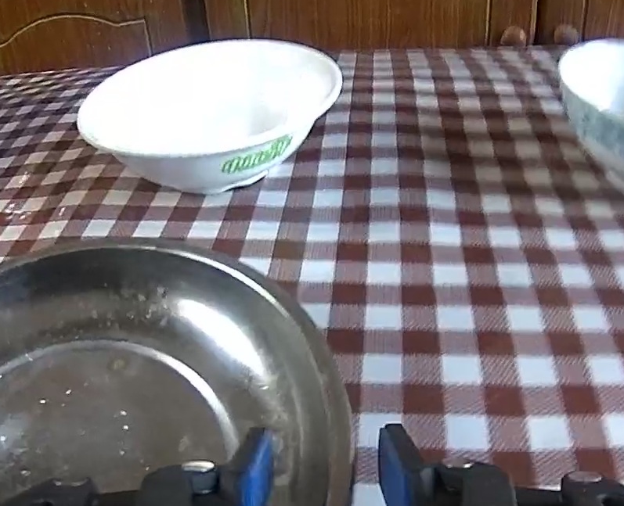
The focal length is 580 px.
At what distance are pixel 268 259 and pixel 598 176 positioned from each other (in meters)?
0.21

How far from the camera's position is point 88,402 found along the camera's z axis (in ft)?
0.70

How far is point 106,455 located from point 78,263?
9.4 cm

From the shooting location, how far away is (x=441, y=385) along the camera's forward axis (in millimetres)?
213

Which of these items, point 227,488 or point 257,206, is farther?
point 257,206

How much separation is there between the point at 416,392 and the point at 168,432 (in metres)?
0.09

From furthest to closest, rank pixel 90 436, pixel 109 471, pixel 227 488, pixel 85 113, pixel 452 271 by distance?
pixel 85 113 → pixel 452 271 → pixel 90 436 → pixel 109 471 → pixel 227 488

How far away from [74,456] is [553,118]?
0.36 m

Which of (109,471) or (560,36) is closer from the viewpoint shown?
(109,471)

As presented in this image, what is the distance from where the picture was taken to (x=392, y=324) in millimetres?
241

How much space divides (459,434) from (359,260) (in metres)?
0.11

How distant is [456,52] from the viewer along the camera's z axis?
1.681ft

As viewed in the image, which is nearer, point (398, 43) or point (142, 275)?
point (142, 275)

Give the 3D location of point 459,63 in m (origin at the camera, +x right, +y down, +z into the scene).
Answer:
(0.125, -0.164, 0.470)

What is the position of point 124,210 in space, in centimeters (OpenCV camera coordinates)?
(-10.7, -2.5, 32.2)

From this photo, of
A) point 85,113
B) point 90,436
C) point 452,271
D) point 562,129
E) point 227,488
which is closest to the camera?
point 227,488

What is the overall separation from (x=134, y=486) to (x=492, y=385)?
0.13 meters

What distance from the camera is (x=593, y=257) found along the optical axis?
0.27 metres

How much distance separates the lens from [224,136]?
1.215 ft

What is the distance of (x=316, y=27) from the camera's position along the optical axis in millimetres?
627

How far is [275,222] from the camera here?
1.004ft

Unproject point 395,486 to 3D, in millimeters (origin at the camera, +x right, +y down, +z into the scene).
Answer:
(16, 44, 103)

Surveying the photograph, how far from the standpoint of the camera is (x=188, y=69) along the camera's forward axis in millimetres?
374
